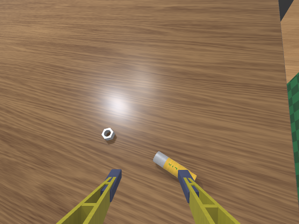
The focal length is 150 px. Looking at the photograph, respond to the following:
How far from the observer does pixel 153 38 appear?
1.296ft

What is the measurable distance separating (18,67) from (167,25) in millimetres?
450

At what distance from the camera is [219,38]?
357 mm

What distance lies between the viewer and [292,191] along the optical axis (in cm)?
19.2

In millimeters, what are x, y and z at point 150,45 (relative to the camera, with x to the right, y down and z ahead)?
(3, -175, 383)

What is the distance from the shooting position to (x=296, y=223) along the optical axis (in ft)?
0.58

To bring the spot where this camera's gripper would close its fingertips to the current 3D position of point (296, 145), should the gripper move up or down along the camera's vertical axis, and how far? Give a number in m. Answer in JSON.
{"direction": "down", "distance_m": 0.101}

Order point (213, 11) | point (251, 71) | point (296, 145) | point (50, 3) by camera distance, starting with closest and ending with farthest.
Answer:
1. point (251, 71)
2. point (213, 11)
3. point (50, 3)
4. point (296, 145)

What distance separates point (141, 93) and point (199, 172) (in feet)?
0.60

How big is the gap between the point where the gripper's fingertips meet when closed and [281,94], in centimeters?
27.7

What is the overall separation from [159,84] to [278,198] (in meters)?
0.26

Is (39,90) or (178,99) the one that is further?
(39,90)

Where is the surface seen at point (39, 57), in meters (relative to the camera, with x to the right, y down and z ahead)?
(-0.329, -0.164, 0.437)

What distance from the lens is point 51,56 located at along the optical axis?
42.9 cm

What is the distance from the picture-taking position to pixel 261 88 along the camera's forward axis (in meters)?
0.27

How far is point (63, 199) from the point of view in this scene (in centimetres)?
23.1

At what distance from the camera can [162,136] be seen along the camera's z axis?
0.26 metres

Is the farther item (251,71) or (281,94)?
(251,71)

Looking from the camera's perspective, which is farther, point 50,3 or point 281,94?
point 50,3

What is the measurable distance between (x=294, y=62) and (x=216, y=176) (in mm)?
1705

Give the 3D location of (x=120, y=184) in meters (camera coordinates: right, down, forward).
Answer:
(-0.046, 0.114, 0.228)

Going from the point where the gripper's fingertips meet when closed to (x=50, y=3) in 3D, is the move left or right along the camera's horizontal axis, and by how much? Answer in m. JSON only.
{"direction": "left", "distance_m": 0.421}

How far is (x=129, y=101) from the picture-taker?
0.30 meters

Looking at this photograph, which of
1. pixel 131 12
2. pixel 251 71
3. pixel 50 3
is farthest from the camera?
pixel 50 3

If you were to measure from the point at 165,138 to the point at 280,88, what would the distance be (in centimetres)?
23.0

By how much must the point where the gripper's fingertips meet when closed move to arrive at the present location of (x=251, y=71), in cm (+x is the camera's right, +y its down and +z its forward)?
(20.6, -14.5, 14.8)

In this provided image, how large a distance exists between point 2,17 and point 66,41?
17.87 inches
